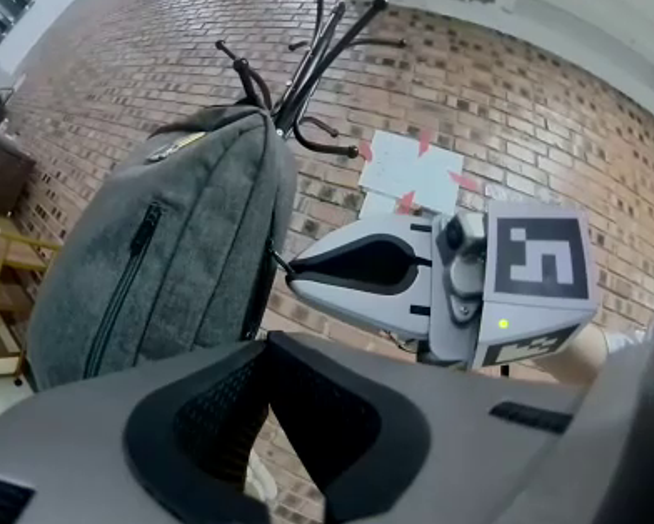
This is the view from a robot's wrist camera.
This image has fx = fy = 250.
Q1. Next: pixel (x=314, y=52) or pixel (x=65, y=296), which is closer to the camera?
A1. pixel (x=65, y=296)

Q2. what depth is pixel (x=397, y=95) at
Use millimetres.
A2. 786 mm

Q3. For my depth test, please say which of pixel (x=256, y=289) and pixel (x=396, y=201) is the farther object.
A3. pixel (x=396, y=201)

Q4. Is pixel (x=421, y=57) out past 2000 mm from the camera?
A4. no

Q5. What's the camera depth reading for pixel (x=212, y=62)? Use millimetres.
A5. 845 mm

Q6. From pixel (x=212, y=62), how far is pixel (x=397, y=95)? Use millimetres.
A6. 845 mm

